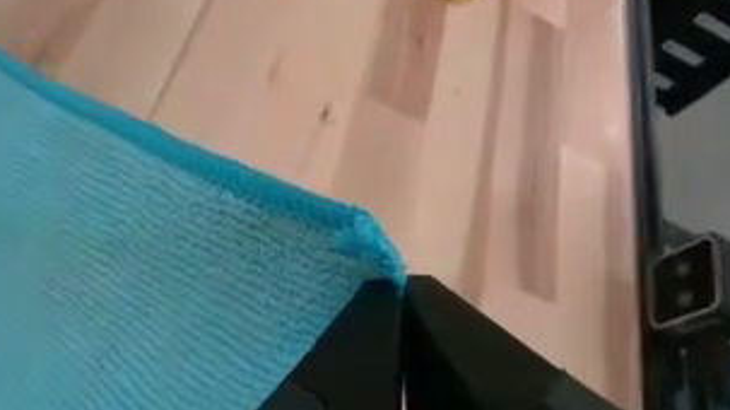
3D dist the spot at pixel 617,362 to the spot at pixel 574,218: 8.3 cm
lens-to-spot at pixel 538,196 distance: 43.9 cm
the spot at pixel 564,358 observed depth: 39.3 cm
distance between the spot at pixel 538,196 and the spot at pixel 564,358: 9.3 cm
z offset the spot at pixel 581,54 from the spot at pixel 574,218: 8.1 cm
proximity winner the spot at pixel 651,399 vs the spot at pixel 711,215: the spot at pixel 651,399
